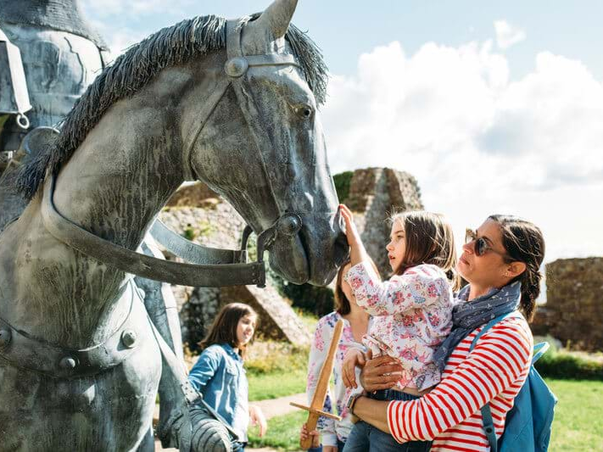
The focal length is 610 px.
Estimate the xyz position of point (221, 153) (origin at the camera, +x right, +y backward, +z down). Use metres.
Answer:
(-0.20, -1.53, -0.18)

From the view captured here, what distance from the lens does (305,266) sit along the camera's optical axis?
1508 mm

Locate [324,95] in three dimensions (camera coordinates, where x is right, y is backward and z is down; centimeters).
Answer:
(6, -166, -35)

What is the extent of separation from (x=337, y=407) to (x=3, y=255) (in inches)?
88.8

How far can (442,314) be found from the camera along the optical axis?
2.07 meters

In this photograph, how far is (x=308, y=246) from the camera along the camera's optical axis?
151 cm

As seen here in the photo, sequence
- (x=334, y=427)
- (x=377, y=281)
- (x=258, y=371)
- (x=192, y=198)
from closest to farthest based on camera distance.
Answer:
(x=377, y=281) → (x=334, y=427) → (x=258, y=371) → (x=192, y=198)

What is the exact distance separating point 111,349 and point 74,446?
290 mm

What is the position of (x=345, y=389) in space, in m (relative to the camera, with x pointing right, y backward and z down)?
(0.25, -3.48, 0.93)

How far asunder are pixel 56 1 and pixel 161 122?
1.52m

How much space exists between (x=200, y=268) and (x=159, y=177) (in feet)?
0.87

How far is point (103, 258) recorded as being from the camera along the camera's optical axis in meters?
1.56

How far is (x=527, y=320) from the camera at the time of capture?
2.07 metres

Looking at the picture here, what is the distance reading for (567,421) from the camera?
7.73 m

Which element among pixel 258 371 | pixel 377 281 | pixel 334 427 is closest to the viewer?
pixel 377 281

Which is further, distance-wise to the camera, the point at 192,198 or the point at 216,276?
the point at 192,198

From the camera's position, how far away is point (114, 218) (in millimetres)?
1627

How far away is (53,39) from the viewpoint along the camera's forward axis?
263cm

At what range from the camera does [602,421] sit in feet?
25.5

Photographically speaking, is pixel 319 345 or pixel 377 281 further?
pixel 319 345

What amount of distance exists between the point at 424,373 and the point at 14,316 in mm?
1252

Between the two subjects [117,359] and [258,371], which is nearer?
[117,359]

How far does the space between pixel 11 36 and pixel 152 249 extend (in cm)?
120
